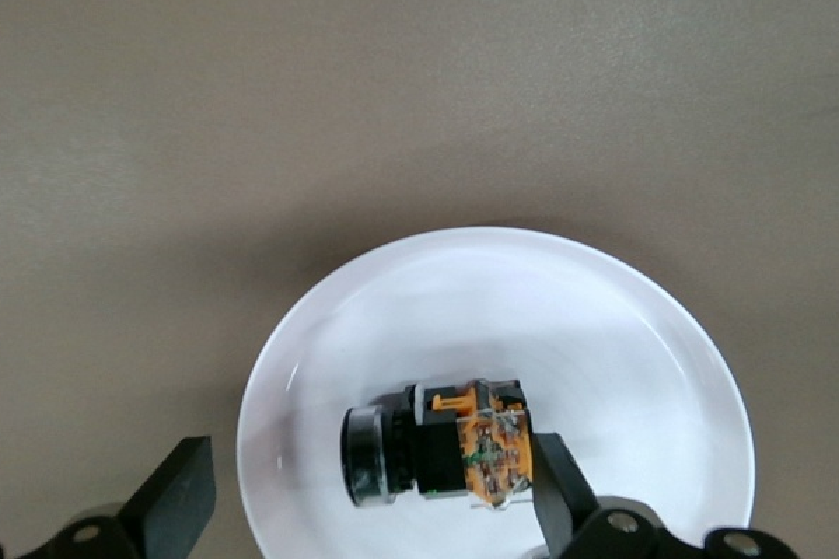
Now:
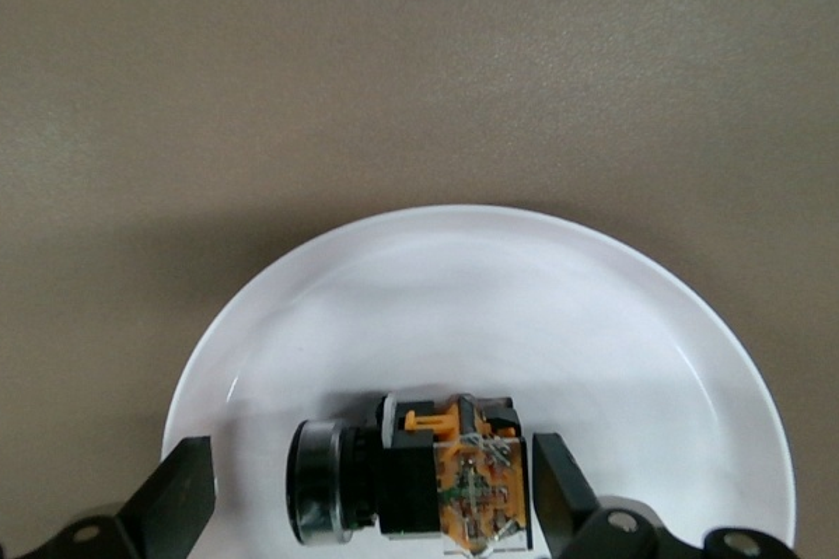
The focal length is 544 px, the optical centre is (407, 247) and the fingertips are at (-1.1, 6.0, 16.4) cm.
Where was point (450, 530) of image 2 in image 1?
[474, 487]
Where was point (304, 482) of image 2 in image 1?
[355, 456]
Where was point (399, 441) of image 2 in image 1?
[429, 419]
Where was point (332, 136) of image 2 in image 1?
[358, 175]
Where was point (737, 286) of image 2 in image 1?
[699, 276]
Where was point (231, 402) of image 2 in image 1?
[290, 396]
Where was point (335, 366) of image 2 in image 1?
[373, 361]
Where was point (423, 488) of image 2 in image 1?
[450, 455]
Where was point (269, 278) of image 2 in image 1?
[316, 294]
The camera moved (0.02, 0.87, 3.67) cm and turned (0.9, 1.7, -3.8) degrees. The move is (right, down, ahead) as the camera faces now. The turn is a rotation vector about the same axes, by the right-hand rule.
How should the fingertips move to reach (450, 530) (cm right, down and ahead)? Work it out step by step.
Same point in image 1: (474, 487)
Lens distortion: small
Without the rotation = (474, 487) rotated by (-0.9, -1.7, 3.8) degrees = (442, 500)
Parallax in y = 500 - 530 = -30 px
Pixels from centre = 500 - 247 = 253 px
Depth = (focal length * move down - pixels from centre * move ahead) / parallax = (544 * 0.87 - 253 * 3.67) / (-30) = (473.28 - 928.51) / (-30) = -455.23 / (-30) = 15.2 cm
Right of the camera = (x - centre x) * depth / focal length = (450 - 407) * 15.2 / 544 = 1.2 cm
Down from the camera = (y - centre y) * depth / focal length = (530 - 247) * 15.2 / 544 = 7.9 cm
Offset = (right, down, depth) - fingertips = (1.2, 7.9, 15.2) - (-1.1, 6.0, 16.4) = (2.3, 1.9, -1.2) cm
Between the fingers? no
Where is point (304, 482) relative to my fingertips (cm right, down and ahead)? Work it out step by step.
Same point in image 1: (355, 456)
Lens distortion: small
Without the rotation = (355, 456) rotated by (-0.9, -1.7, 3.8) degrees = (324, 462)
Parallax in x = 324 - 304 = 20 px
Pixels from centre = 324 - 407 = -83 px
Depth = (focal length * move right - pixels from centre * move ahead) / parallax = (544 * 0.02 - (-83) * 3.67) / 20 = (10.88 - (-304.61)) / 20 = 315.49 / 20 = 15.8 cm
Right of the camera = (x - centre x) * depth / focal length = (304 - 407) * 15.8 / 544 = -3.0 cm
Down from the camera = (y - centre y) * depth / focal length = (482 - 247) * 15.8 / 544 = 6.8 cm
Offset = (right, down, depth) - fingertips = (-3.0, 6.8, 15.8) - (-1.1, 6.0, 16.4) = (-1.9, 0.8, -0.6) cm
Between the fingers? yes
